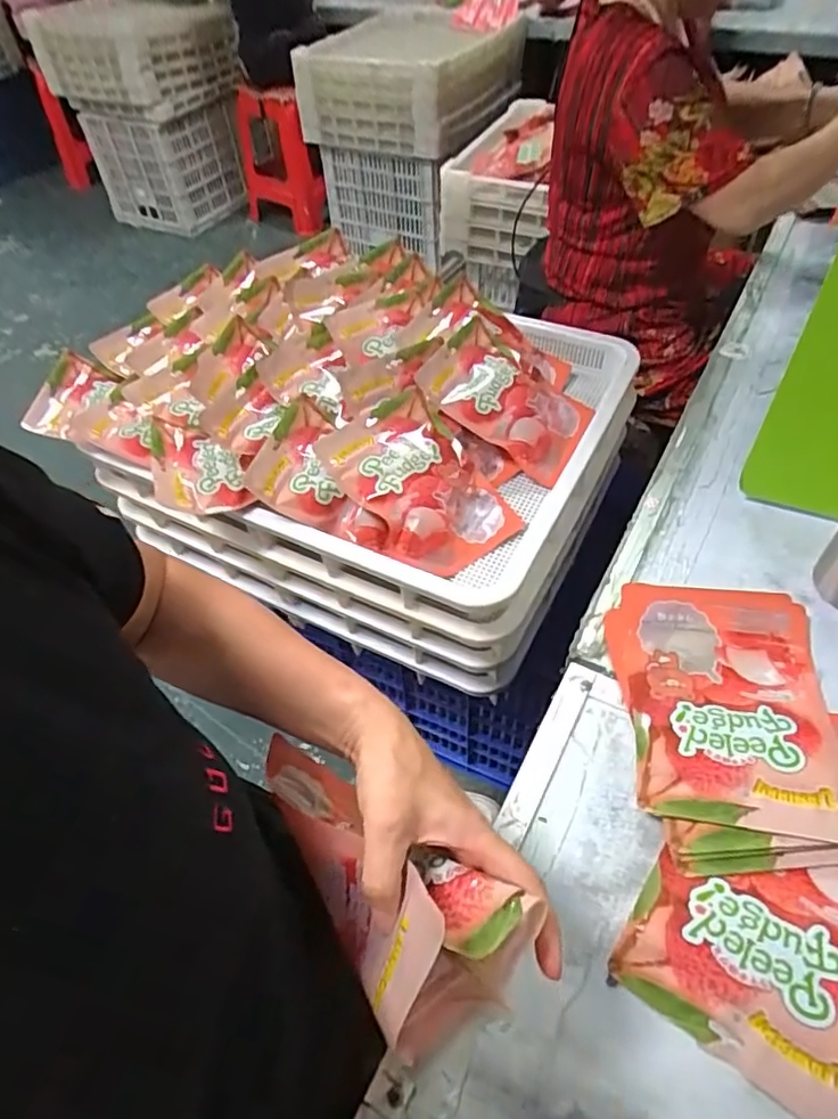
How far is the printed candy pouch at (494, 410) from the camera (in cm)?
80.9
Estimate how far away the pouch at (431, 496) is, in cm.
74.1
